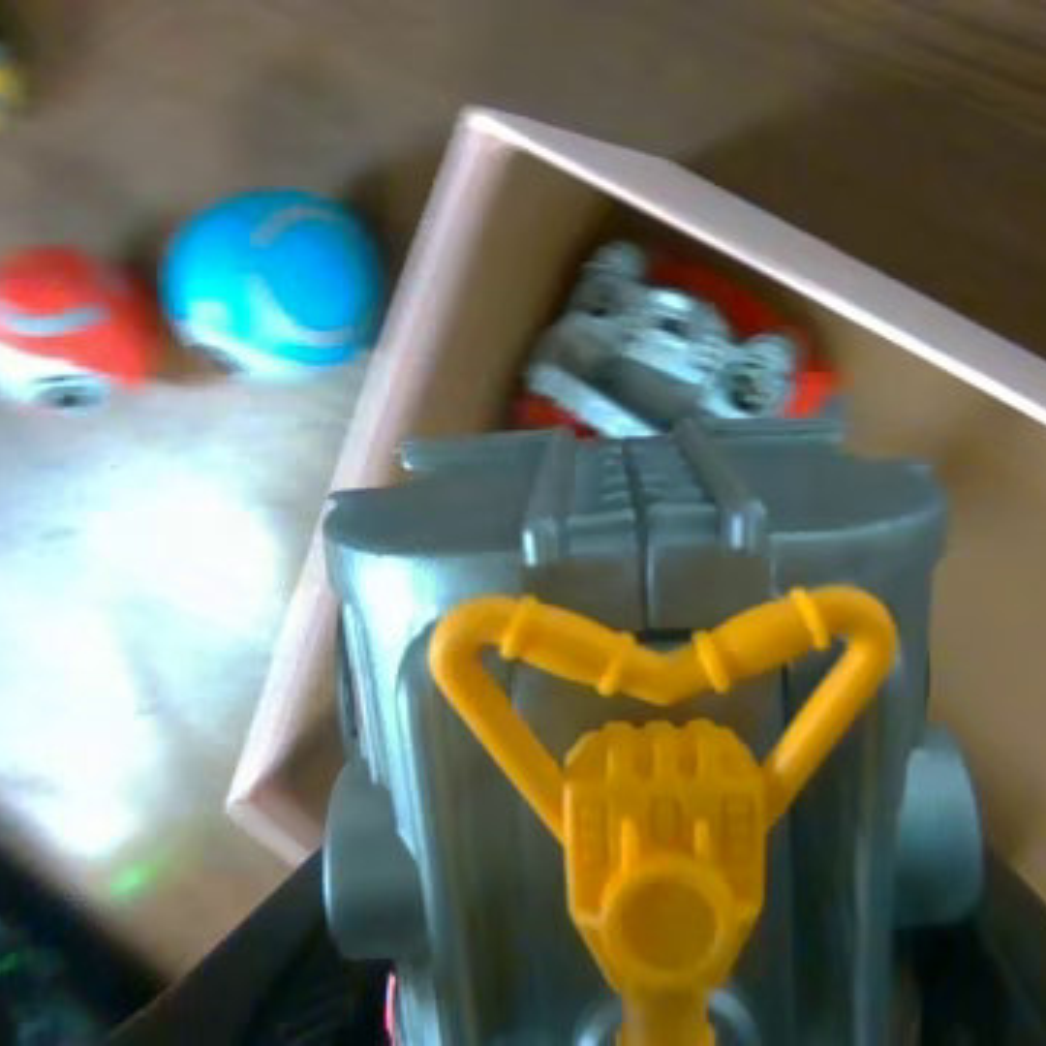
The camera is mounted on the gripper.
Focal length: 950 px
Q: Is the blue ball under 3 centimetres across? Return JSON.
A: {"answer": false}
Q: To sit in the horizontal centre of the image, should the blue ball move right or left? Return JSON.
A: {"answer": "right"}
